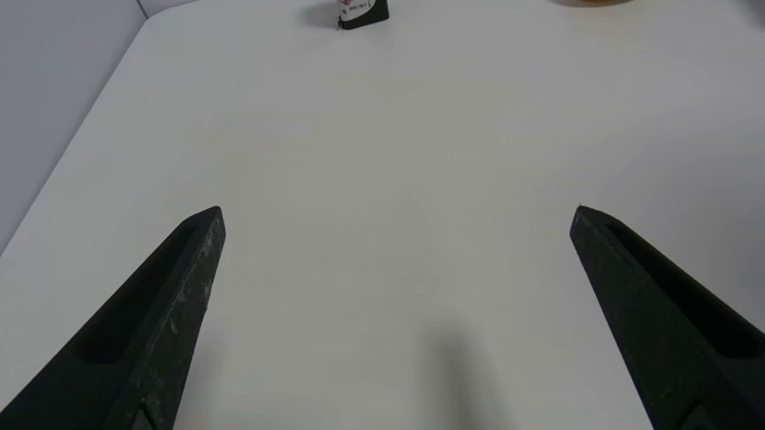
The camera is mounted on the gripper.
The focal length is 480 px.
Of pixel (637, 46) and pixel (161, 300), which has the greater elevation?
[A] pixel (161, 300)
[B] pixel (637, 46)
[A] pixel (161, 300)
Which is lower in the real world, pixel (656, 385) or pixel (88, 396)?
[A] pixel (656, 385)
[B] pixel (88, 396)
[A] pixel (656, 385)
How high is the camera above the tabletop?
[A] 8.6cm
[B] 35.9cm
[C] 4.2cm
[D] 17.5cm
[D] 17.5cm
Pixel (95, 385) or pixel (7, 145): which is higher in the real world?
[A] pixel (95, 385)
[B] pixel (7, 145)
[A] pixel (95, 385)
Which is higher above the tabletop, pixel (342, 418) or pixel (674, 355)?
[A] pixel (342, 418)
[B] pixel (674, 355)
[B] pixel (674, 355)
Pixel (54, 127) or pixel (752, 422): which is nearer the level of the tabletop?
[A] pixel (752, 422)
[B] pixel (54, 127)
[B] pixel (54, 127)
